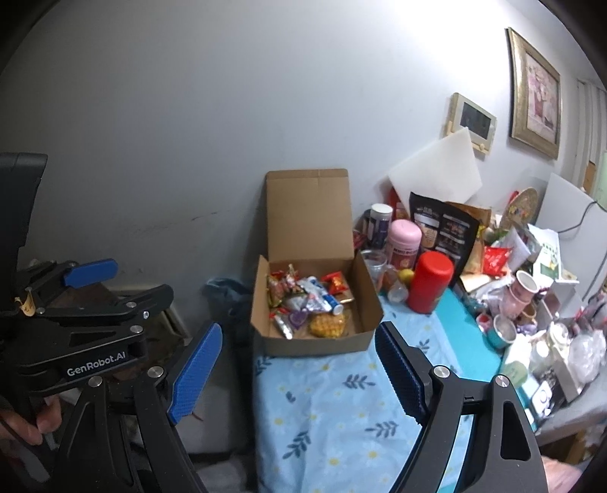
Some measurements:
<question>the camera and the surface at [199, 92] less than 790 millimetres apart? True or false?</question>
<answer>true</answer>
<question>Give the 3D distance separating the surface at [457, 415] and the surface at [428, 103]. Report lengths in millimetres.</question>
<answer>741</answer>
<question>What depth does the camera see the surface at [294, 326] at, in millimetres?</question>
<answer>515</answer>
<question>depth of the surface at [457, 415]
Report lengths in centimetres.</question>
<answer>4.9</answer>
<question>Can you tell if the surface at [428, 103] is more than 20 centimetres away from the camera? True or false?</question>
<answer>true</answer>
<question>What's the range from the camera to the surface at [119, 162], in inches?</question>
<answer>20.2</answer>
